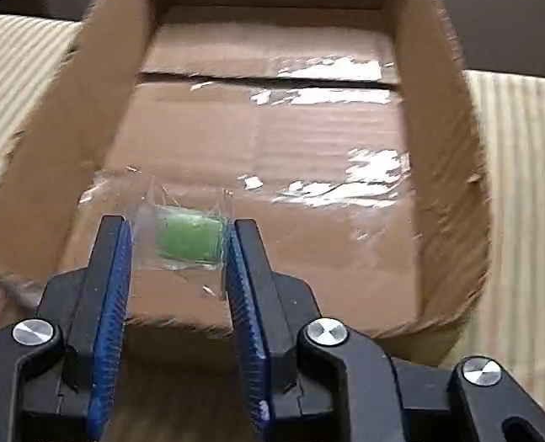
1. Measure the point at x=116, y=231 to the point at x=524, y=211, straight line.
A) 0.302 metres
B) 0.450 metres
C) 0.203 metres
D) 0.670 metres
C
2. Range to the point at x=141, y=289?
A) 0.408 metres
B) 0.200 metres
B
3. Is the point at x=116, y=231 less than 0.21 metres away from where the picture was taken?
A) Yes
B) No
A
